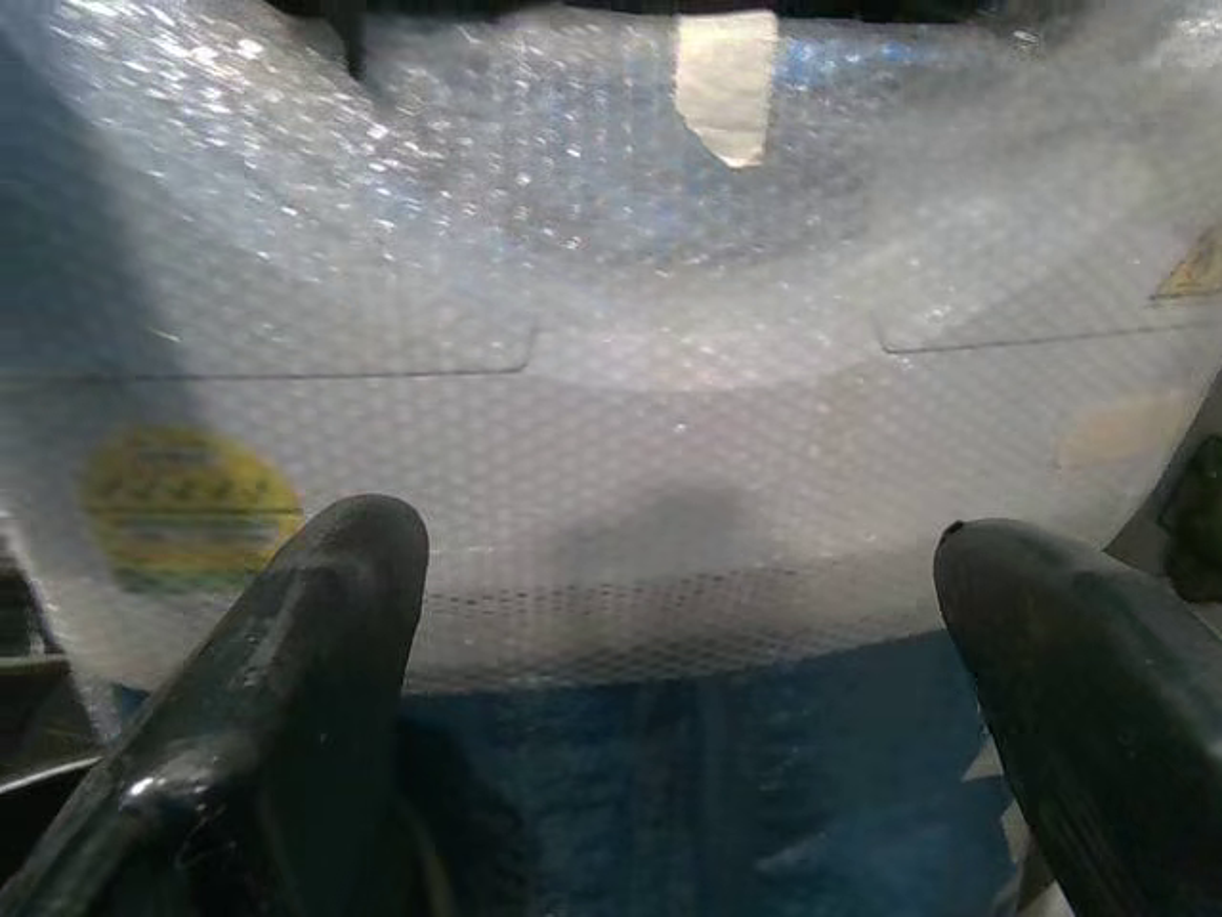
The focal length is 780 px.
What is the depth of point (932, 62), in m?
0.279
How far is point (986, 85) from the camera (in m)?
0.283
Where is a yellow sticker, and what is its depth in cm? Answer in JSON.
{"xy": [182, 501], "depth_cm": 29.9}
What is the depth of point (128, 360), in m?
0.264
